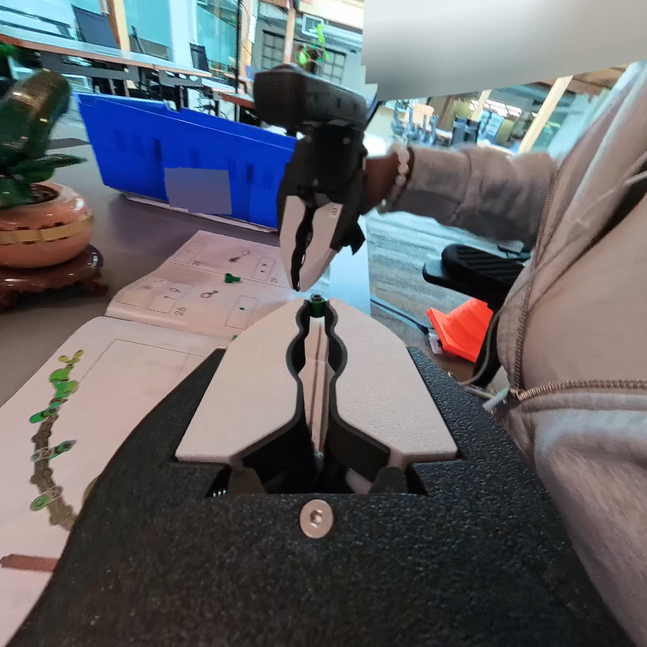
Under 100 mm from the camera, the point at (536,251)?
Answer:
No.
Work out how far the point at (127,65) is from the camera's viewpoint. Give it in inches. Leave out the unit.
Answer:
87.6
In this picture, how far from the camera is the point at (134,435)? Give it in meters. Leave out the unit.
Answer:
0.068
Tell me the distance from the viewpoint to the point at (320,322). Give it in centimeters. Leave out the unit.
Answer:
27.5
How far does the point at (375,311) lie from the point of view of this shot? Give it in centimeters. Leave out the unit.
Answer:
160.8
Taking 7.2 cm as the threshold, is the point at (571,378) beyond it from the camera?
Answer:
Yes.
